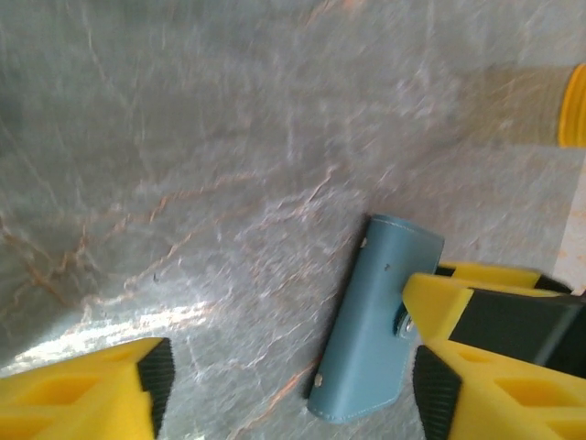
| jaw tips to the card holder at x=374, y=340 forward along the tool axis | 7.2 centimetres |
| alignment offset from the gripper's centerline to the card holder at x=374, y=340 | right: 4.2 centimetres, down: 6.5 centimetres |
